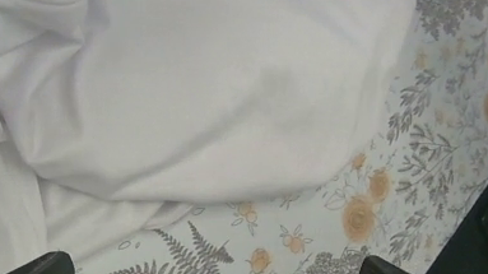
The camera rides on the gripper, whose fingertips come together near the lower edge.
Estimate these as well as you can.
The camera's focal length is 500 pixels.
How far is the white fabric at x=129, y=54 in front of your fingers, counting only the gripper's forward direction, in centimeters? 17.9 centimeters
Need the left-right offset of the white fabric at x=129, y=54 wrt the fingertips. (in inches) Left by 2.1 inches
